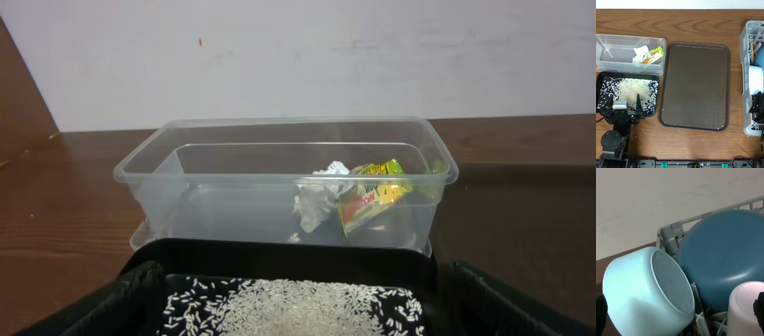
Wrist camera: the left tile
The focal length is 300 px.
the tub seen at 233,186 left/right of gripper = left
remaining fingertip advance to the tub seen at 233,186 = 0.169 m
